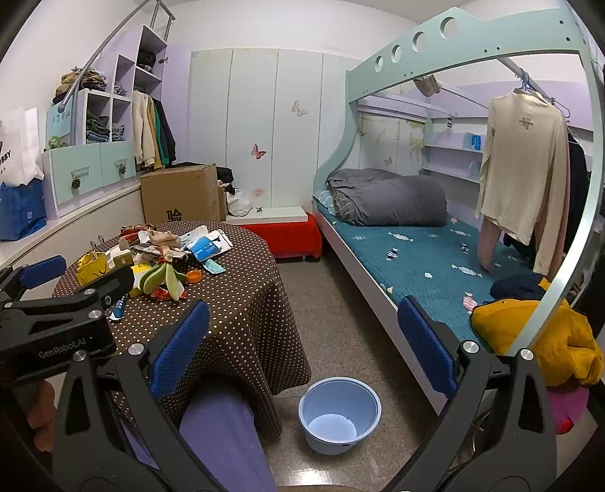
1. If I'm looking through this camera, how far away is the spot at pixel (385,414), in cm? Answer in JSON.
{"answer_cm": 69}
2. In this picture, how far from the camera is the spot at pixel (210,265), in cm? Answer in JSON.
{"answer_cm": 43}
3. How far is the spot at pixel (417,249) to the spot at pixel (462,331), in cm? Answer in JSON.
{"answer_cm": 66}
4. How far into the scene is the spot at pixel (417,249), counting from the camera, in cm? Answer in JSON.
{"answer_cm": 119}
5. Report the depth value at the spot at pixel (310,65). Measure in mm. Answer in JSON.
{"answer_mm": 1655}
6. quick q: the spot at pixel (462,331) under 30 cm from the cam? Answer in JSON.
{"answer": false}
